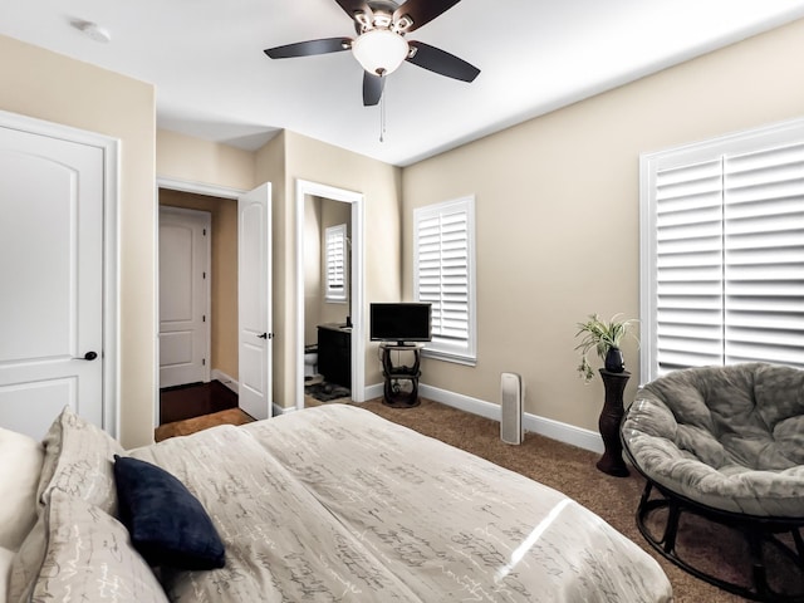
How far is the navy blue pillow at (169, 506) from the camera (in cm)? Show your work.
Edge pixels: (132, 457), (191, 571)
Physical span ~ 34.0 cm
Span in the image = sqrt((191 - 132)**2 + (571 - 457)**2) = 128 px
Focal length ~ 370 px
Distance from the camera = focal length * physical span / span in the image = 370 * 34.0 / 128 = 98.3 cm
